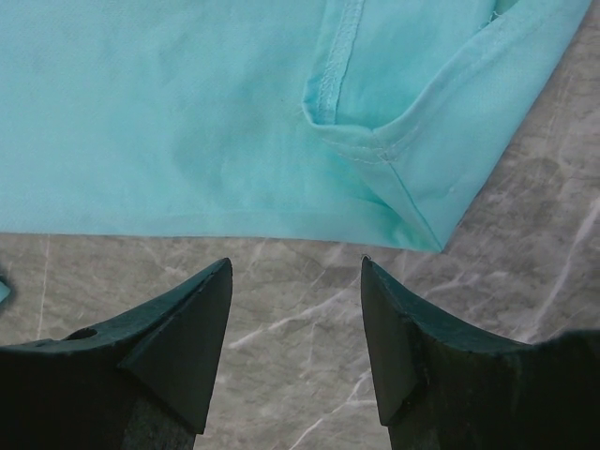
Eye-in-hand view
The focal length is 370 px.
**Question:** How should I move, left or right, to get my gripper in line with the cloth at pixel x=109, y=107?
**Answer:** left

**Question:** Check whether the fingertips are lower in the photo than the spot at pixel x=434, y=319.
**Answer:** no

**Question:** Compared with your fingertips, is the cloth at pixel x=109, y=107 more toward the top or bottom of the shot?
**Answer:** top

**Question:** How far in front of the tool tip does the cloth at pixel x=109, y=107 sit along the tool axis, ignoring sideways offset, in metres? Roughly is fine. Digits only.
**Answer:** 0.09

